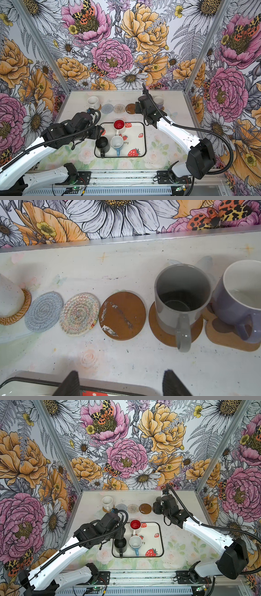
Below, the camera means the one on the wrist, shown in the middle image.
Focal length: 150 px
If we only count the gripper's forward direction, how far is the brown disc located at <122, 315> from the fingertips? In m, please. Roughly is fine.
0.23

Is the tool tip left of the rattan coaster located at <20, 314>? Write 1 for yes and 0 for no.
0

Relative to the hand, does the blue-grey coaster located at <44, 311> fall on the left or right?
left

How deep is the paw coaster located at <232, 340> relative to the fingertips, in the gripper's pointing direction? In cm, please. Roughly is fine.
15

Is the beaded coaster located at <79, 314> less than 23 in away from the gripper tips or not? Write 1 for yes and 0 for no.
1

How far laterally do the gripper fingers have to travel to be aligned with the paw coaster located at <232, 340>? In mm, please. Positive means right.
+213

